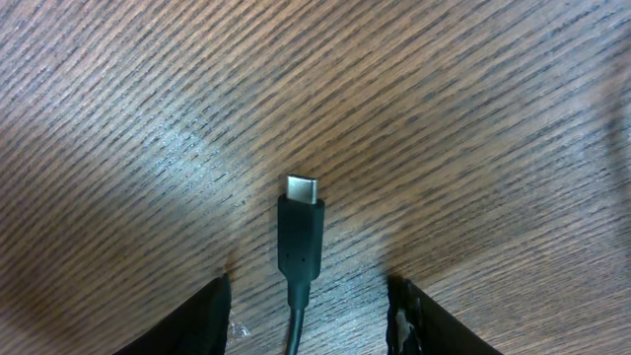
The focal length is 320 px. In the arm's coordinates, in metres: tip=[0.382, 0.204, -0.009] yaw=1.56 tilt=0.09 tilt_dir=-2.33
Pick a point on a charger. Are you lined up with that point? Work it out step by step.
Charger: pixel (301, 237)
Where the gripper would land: (312, 292)
Offset right in the picture ~ -0.003 m
Offset up in the picture ~ 0.020 m
Picture right, in the arm's axes = (cos(yaw), sin(yaw)) = (cos(1.56), sin(1.56)) = (0.011, 1.000)
Picture up, in the arm's axes = (-sin(yaw), cos(yaw)) = (-1.000, 0.011)
Move = offset right * picture right + offset up * picture up = -0.003 * (0.011, 1.000) + 0.020 * (-1.000, 0.011) = (-0.020, -0.003) m
Target = tip + move = (0.382, 0.204) + (-0.020, -0.003) = (0.362, 0.201) m
Length of the move = sqrt((-0.020)**2 + (-0.003)**2) = 0.02022 m
Lined up (within 0.02 m)? 0.02022 >= 0.02, so no
